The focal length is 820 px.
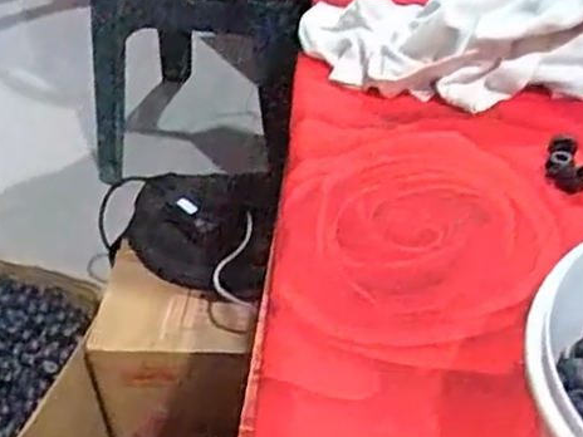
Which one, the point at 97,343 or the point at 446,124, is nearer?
the point at 446,124

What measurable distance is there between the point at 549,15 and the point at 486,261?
18.1 cm

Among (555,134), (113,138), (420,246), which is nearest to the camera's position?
(420,246)

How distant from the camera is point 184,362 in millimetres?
770

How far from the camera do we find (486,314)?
14.75 inches

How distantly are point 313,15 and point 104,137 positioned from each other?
817mm

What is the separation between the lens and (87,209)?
1.34 metres

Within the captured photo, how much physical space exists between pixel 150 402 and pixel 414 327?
48.7 cm

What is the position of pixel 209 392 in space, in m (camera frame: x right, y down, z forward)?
(-0.080, 0.169, 0.787)

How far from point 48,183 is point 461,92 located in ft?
3.31

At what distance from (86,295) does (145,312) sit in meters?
0.09

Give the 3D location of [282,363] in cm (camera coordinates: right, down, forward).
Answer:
(-0.4, 6.4, 36.0)

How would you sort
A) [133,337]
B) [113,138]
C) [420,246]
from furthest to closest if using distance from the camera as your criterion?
[113,138]
[133,337]
[420,246]

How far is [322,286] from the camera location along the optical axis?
395mm

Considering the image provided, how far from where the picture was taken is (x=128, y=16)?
112.6 cm

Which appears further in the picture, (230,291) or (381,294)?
(230,291)

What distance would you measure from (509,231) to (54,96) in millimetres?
1340

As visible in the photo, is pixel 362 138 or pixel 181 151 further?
pixel 181 151

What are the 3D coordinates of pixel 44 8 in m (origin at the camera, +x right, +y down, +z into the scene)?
(-0.539, -0.458, 1.805)

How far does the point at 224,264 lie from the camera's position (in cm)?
81.1

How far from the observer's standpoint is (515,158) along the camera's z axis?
464 millimetres

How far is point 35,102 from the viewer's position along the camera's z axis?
5.349ft

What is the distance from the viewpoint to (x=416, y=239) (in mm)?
412
